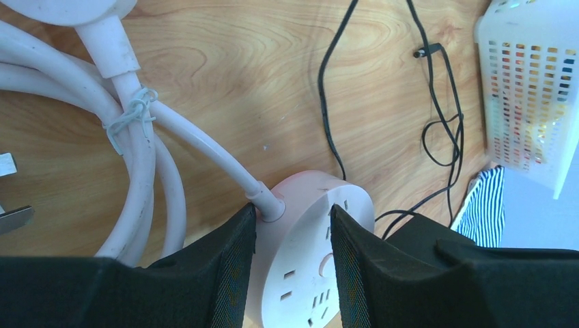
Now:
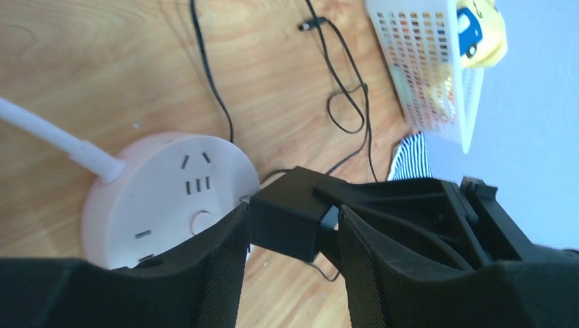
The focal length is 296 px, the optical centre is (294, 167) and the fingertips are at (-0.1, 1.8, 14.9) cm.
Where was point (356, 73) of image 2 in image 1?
[456, 102]
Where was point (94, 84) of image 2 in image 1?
[241, 105]
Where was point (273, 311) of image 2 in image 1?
out of view
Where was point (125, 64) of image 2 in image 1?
[267, 86]
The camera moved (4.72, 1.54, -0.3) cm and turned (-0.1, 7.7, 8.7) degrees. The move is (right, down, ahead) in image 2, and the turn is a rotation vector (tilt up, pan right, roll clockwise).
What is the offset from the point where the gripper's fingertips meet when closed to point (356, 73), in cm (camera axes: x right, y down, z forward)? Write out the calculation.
Same point in image 1: (456, 102)
Lens distortion: small
Without the rotation = (456, 102) rotated by (0.1, -7.7, -8.7) degrees = (397, 86)
Disparity in x = 397 - 356 = 41 px
Pixels from centre = 397 - 294 = 103 px
Depth = (focal length * move right - pixels from centre * move ahead) / disparity = (296 * 4.72 - 103 * (-0.3)) / 41 = (1397.12 - (-30.9)) / 41 = 1428.02 / 41 = 34.8 cm
Right of the camera = (x - centre x) * depth / focal length = (356 - 294) * 34.8 / 296 = 7.3 cm
Down from the camera = (y - centre y) * depth / focal length = (73 - 167) * 34.8 / 296 = -11.1 cm
From the fingertips = (right, down, depth) - fingertips = (7.3, -11.1, 34.8) - (-0.1, 1.8, 14.9) = (7.4, -12.9, 19.9) cm
Between the fingers? no
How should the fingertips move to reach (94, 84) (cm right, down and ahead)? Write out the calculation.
Same point in image 1: (241, 105)
Lens distortion: small
Without the rotation = (241, 105) rotated by (0.1, -7.7, -8.7) degrees = (190, 114)
Disparity in x = 190 - 94 = 96 px
Pixels from centre = 190 - 294 = -104 px
Depth = (focal length * move right - pixels from centre * move ahead) / disparity = (296 * 4.72 - (-104) * (-0.3)) / 96 = (1397.12 - 31.2) / 96 = 1365.92 / 96 = 14.2 cm
Right of the camera = (x - centre x) * depth / focal length = (94 - 294) * 14.2 / 296 = -9.6 cm
Down from the camera = (y - centre y) * depth / focal length = (84 - 167) * 14.2 / 296 = -4.0 cm
From the fingertips = (right, down, depth) - fingertips = (-9.6, -4.0, 14.2) - (-0.1, 1.8, 14.9) = (-9.5, -5.8, -0.7) cm
Between the fingers? no
